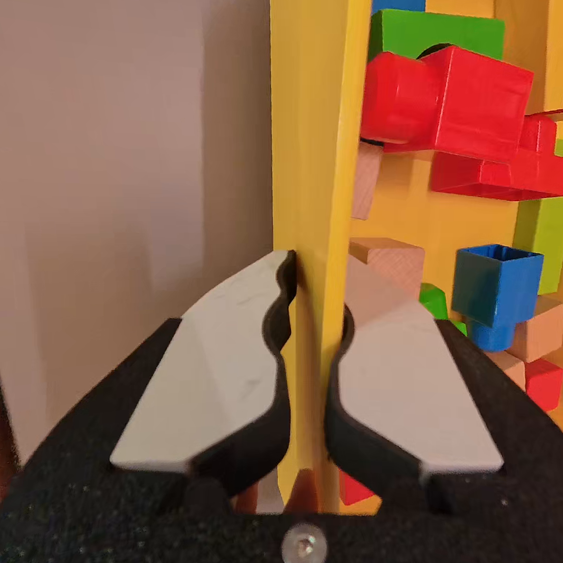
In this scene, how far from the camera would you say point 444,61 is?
0.13 meters

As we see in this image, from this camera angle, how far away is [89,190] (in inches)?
7.29

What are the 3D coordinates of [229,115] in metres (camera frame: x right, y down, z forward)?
(-0.025, -0.083, 0.195)

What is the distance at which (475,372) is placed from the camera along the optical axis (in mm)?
76

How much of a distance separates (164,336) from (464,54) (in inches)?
5.43

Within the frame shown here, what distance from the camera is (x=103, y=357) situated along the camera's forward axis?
204 mm

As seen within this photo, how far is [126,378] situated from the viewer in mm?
80

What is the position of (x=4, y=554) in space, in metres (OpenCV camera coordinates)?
(-0.037, 0.037, 0.054)

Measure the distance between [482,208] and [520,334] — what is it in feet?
0.25

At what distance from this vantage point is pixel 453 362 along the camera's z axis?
0.257ft

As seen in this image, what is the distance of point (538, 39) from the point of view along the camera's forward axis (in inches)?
6.49

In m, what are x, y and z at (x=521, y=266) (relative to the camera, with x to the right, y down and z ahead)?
(0.124, -0.008, 0.188)

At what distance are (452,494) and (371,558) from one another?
0.02 m

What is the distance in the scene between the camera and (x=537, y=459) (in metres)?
0.06

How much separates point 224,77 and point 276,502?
0.840 feet

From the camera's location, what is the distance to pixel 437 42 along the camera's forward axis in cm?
15.0
